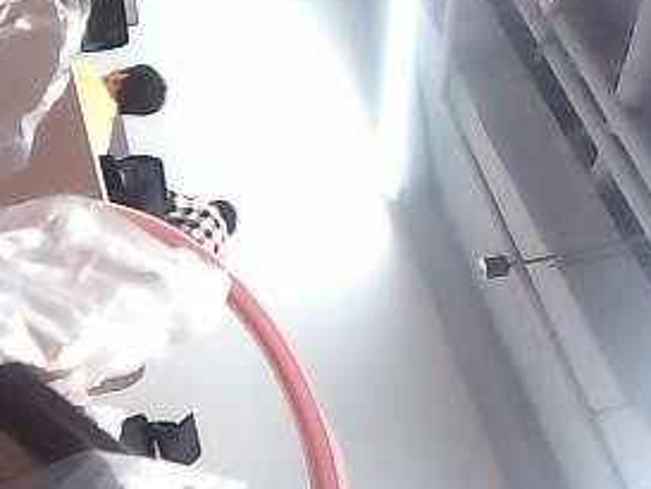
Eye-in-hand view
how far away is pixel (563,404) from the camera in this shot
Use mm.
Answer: 5220 millimeters.
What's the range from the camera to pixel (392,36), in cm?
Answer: 615.3 centimeters.
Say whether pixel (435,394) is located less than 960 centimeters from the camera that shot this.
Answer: Yes.
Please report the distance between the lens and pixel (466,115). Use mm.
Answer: 6096 millimeters.
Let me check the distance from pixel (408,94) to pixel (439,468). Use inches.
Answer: 86.7 inches.
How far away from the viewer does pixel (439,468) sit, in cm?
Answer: 551.1 centimeters.
